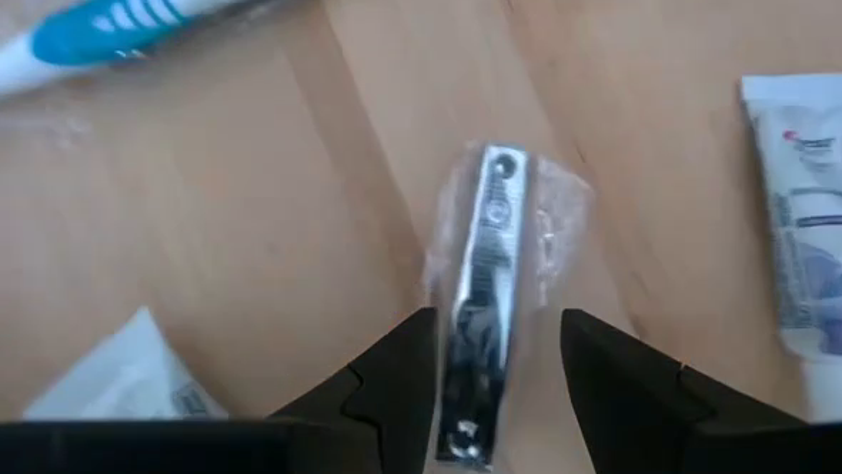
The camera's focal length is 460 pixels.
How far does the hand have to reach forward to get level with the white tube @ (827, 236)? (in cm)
2.0
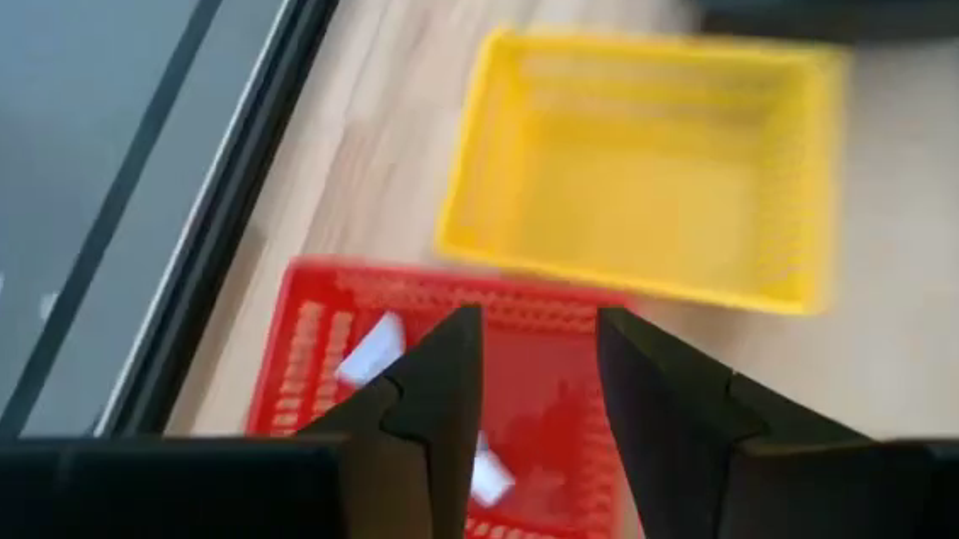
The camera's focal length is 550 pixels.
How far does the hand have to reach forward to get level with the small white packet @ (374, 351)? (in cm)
13.5
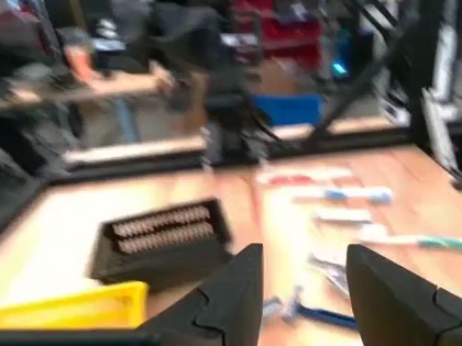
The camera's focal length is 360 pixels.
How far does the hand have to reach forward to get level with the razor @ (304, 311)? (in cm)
20.8
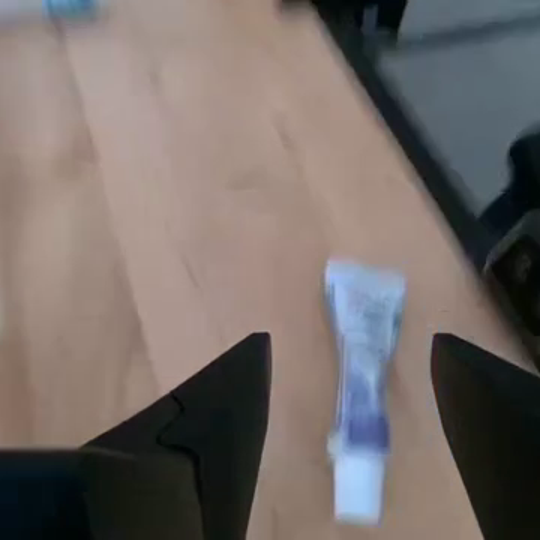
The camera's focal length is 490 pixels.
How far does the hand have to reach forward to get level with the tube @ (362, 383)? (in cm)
5.8
